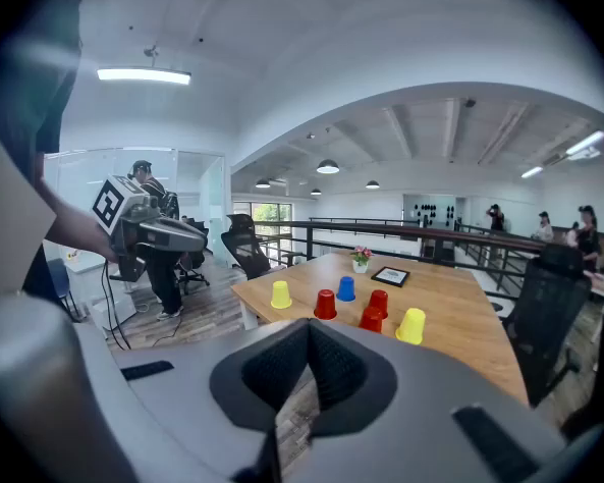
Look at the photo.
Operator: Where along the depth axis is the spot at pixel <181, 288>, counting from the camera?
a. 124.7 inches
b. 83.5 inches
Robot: b. 83.5 inches
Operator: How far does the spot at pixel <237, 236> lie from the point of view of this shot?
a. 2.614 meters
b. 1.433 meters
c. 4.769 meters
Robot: b. 1.433 meters
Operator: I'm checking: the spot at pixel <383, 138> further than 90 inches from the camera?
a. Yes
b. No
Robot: a. Yes
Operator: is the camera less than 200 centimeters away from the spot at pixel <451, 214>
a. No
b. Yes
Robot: a. No
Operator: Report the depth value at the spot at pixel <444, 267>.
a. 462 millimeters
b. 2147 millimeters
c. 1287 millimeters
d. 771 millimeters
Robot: d. 771 millimeters
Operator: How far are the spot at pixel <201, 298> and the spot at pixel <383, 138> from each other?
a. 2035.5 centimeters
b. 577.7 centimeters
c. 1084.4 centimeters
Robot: b. 577.7 centimeters
